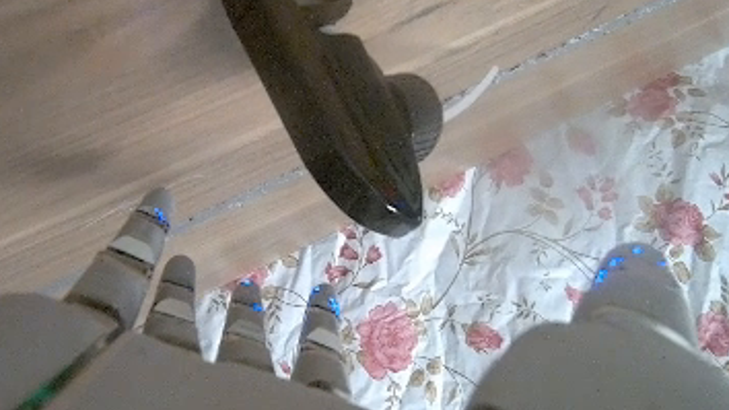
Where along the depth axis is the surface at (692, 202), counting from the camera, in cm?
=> 61.7 cm
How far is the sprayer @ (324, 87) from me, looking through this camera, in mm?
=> 130 mm
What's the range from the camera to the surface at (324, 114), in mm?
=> 127 mm
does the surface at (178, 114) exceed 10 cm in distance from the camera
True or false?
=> true
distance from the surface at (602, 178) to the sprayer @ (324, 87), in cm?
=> 58.5 cm
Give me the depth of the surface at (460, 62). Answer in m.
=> 0.297 m
